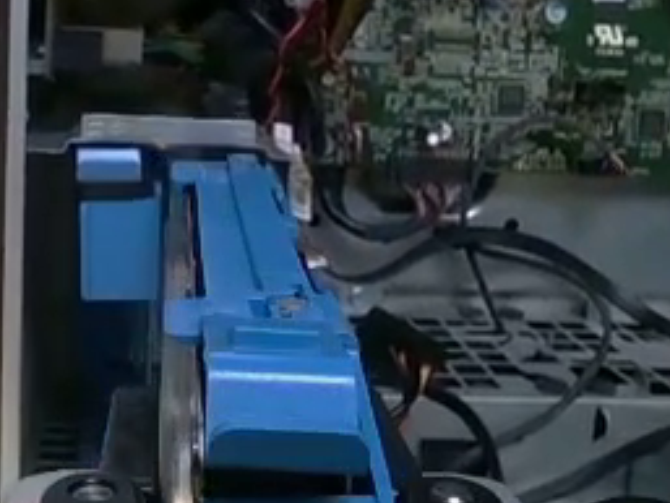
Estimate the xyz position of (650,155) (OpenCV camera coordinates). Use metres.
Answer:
(0.125, -0.040, 0.436)

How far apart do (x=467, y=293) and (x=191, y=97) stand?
16.6cm

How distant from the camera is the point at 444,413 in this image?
0.355 meters

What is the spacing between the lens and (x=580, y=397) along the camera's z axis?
14.39 inches

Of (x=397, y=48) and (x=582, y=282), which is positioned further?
(x=582, y=282)

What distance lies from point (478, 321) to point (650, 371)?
7.0 centimetres

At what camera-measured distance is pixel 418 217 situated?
1.350 ft

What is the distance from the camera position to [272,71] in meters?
0.339

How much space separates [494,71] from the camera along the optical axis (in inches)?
16.27

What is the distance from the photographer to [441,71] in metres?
0.409

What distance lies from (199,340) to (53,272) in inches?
5.97

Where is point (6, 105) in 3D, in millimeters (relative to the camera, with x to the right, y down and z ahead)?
(-78, -34, 236)

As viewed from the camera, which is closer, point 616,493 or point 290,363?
point 290,363

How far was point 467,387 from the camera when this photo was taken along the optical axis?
0.366 metres

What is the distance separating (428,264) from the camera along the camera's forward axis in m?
0.437

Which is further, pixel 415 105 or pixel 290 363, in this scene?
pixel 415 105

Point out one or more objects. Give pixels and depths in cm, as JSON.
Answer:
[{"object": "disk", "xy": [264, 358], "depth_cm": 12.5}]

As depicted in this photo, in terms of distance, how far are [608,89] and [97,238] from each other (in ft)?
0.787
